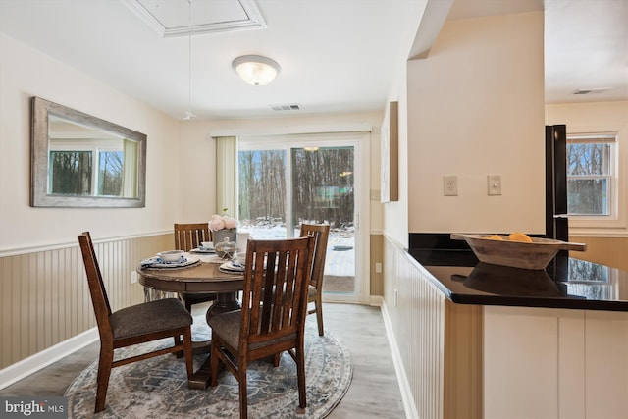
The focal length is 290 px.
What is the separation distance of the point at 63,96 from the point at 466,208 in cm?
301

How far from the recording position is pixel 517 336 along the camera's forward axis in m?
0.92

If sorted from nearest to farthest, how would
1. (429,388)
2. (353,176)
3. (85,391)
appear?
(429,388) < (85,391) < (353,176)

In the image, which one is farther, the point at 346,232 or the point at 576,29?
the point at 346,232

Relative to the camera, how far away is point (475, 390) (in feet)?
3.23

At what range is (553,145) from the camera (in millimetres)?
2389

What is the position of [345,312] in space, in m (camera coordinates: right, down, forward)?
(0.34, 1.11, 3.13)

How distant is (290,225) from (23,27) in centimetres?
269

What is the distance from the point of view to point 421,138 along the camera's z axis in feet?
5.50

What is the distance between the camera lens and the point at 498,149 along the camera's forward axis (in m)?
1.63

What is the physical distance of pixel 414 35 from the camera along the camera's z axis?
1504mm

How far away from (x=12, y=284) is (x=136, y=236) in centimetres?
110

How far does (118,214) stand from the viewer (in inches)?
110

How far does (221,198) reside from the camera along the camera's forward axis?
3604 mm

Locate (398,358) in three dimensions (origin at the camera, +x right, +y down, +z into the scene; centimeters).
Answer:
(58, 101, 198)

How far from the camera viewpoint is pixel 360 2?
1584 millimetres

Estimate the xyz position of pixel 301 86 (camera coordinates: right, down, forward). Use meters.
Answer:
(-0.11, -1.14, 2.71)

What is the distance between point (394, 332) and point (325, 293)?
139cm

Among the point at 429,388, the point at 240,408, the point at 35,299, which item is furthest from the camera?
the point at 35,299

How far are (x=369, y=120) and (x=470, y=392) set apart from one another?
115 inches

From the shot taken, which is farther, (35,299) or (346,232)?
(346,232)

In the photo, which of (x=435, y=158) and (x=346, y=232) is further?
(x=346, y=232)

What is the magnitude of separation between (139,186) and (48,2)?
174 cm
